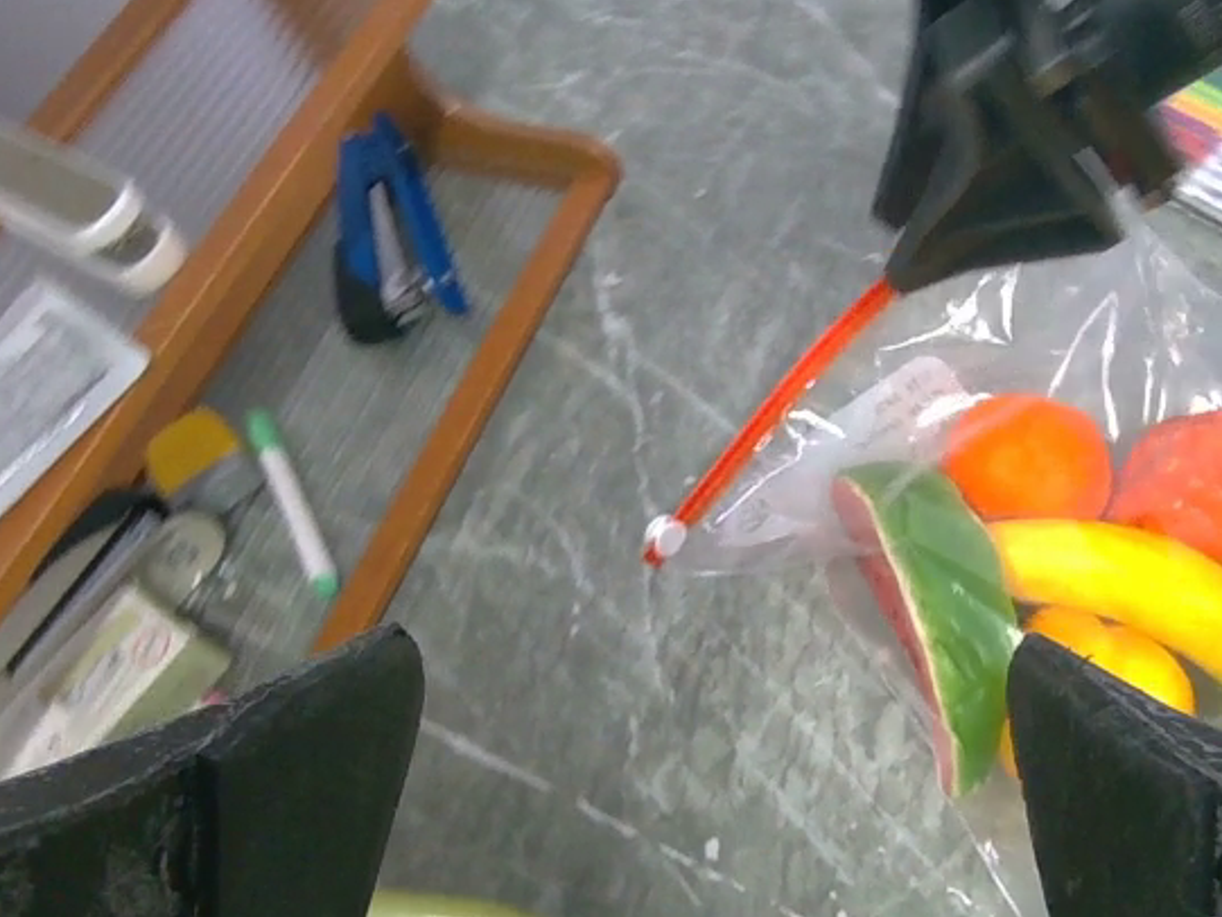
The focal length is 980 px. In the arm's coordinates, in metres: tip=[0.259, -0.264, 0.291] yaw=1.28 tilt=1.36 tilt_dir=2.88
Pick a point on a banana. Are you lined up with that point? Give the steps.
Banana: at (1130, 588)
Where the gripper would land, going straight down: (831, 884)
Gap right in the picture ≈ 0.120 m
Gap up in the picture ≈ 0.095 m
Picture right, in the arm's axes = (cos(yaw), sin(yaw)) = (cos(1.28), sin(1.28)) = (0.287, 0.958)
Picture up, in the arm's axes = (-sin(yaw), cos(yaw)) = (-0.958, 0.287)
Move = gap right × picture right + gap up × picture up = 0.120 × (0.287, 0.958) + 0.095 × (-0.958, 0.287) = (-0.057, 0.142) m
Target = tip + move = (0.259, -0.264) + (-0.057, 0.142) = (0.202, -0.122) m
Length of the move = √((-0.057)² + 0.142²) = 0.153 m
Lined up (within 0.02 m)? 0.153 ≥ 0.02, so no
